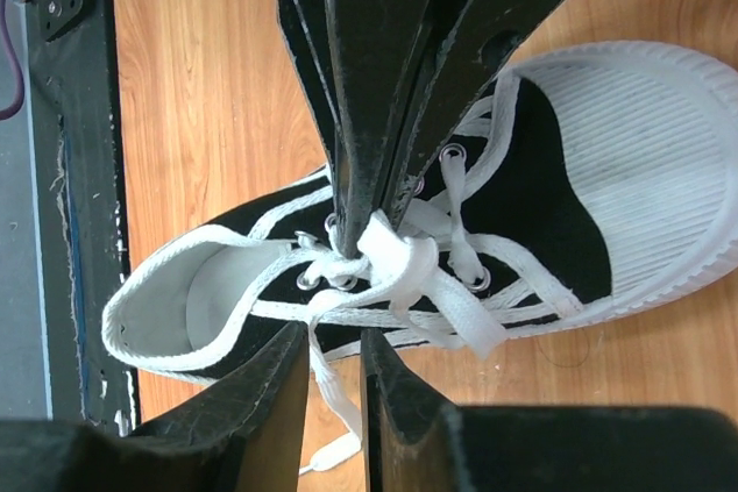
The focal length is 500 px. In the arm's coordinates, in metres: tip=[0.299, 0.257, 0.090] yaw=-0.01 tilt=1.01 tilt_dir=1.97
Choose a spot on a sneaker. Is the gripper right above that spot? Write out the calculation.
Sneaker: at (602, 194)
Going straight down, the gripper lands at: (438, 319)
Error right in the image ≈ 0.070 m
Error up in the image ≈ 0.041 m
Image right, in the arm's axes = (cos(yaw), sin(yaw)) = (cos(-0.01), sin(-0.01)) = (1.000, -0.010)
Image up, in the arm's axes = (-sin(yaw), cos(yaw)) = (0.010, 1.000)
Move = error right · image right + error up · image up = 0.070 · (1.000, -0.010) + 0.041 · (0.010, 1.000) = (0.070, 0.040) m
Target = tip + move = (0.299, 0.257) + (0.070, 0.040) = (0.369, 0.297) m
Length of the move = √(0.070² + 0.040²) = 0.081 m
Lined up (within 0.02 m)? 0.081 ≥ 0.02, so no
